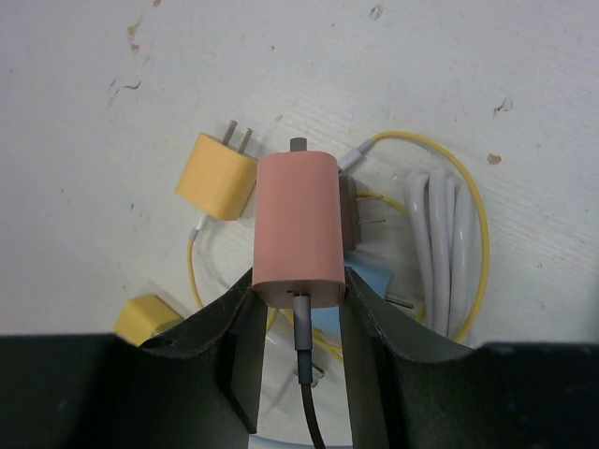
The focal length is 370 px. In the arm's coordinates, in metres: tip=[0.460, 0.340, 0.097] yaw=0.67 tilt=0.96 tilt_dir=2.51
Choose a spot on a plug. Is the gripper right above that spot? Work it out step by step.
Plug: pixel (217, 181)
Going straight down, the gripper lands at: (303, 274)
Gap right in the image ≈ -0.075 m
Gap up in the image ≈ 0.049 m
Image right, in the arm's axes = (cos(yaw), sin(yaw)) = (cos(0.67), sin(0.67)) = (0.784, 0.621)
Image up, in the arm's axes = (-sin(yaw), cos(yaw)) = (-0.621, 0.784)
Move = gap right × image right + gap up × image up = -0.075 × (0.784, 0.621) + 0.049 × (-0.621, 0.784) = (-0.089, -0.008) m
Target = tip + move = (0.460, 0.340) + (-0.089, -0.008) = (0.371, 0.332) m
Distance to move = √((-0.089)² + (-0.008)²) = 0.089 m
Lined up (within 0.02 m)? 0.089 ≥ 0.02, so no
